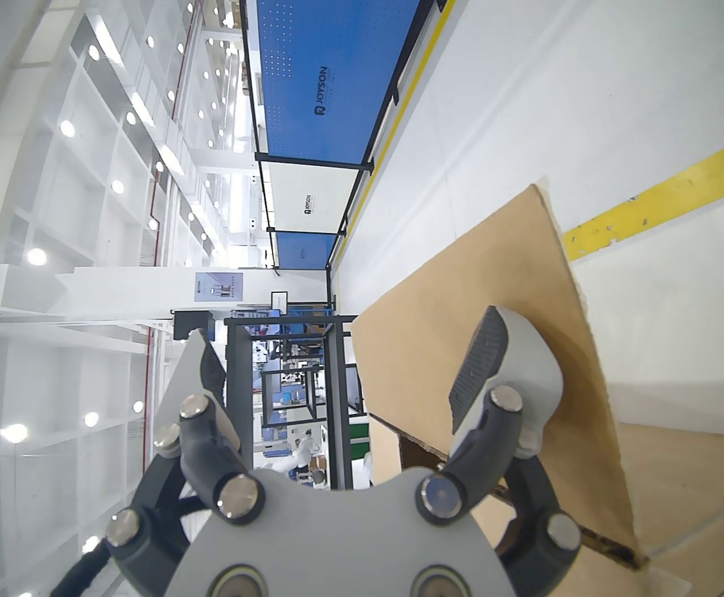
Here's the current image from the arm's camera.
nearer of pixel (229,361) and pixel (475,16):
pixel (229,361)
pixel (475,16) ↔ pixel (229,361) distance:
74.6 in
